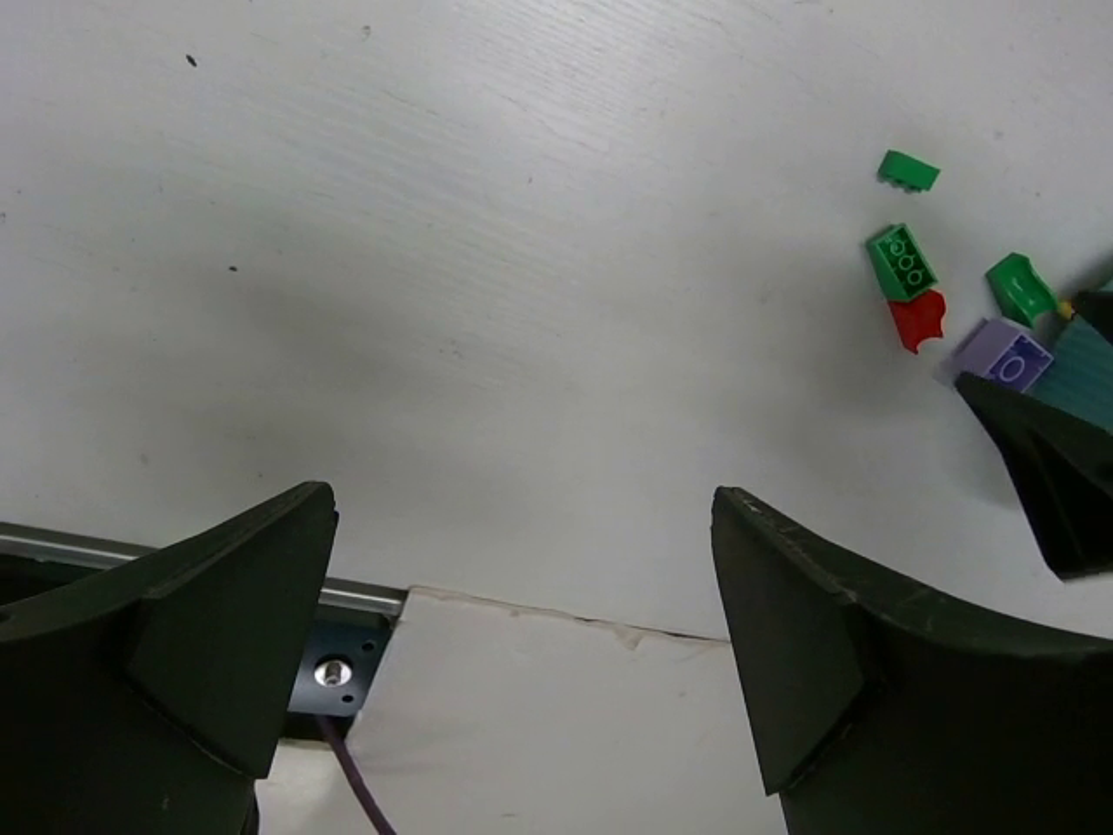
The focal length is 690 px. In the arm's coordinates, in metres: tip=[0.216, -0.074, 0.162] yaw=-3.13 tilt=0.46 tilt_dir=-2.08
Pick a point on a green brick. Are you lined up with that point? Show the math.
Green brick: at (906, 277)
Spot straight below the gripper: (443, 293)
Error right in the image ≈ 0.205 m
Error up in the image ≈ -0.001 m
Image right, in the arm's axes = (cos(yaw), sin(yaw)) = (cos(-3.13), sin(-3.13)) = (-1.000, -0.012)
Image up, in the arm's axes = (-sin(yaw), cos(yaw)) = (0.012, -1.000)
Move = error right * image right + error up * image up = 0.205 * (-1.000, -0.012) + (-0.001) * (0.012, -1.000) = (-0.205, -0.001) m
New position = tip + move = (0.216, -0.074) + (-0.205, -0.001) = (0.011, -0.075) m
Distance to move = sqrt((-0.205)^2 + (-0.001)^2) = 0.205 m
Lined up (within 0.02 m)? 0.205 >= 0.02, so no
